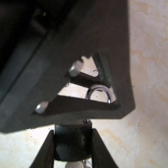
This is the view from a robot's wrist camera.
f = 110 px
1. distance gripper fingertips→the black padlock at (72, 141)?
[A] 44 mm [B] 12 mm [C] 23 mm
B
